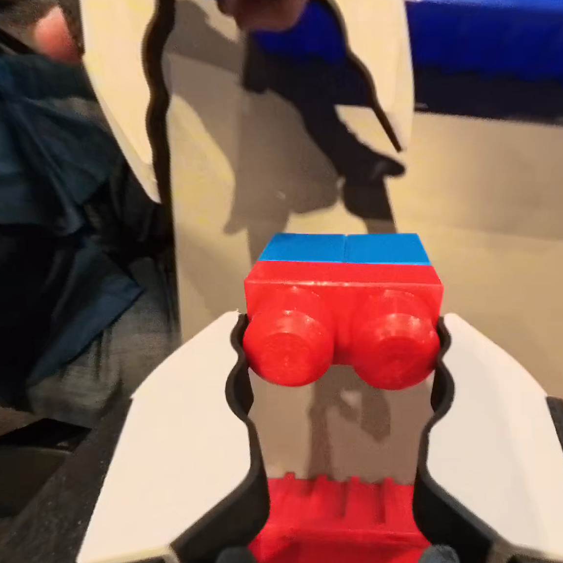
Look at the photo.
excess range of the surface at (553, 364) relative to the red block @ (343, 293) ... 18.5 cm.
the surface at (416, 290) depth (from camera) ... 11.7 cm.
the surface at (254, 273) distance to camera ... 13.2 cm.
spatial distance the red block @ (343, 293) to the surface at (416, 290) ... 2.3 cm.
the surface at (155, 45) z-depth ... 18.0 cm.
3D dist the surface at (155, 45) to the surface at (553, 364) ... 35.4 cm.
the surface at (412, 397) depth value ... 33.8 cm.
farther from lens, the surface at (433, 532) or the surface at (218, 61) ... The surface at (218, 61).
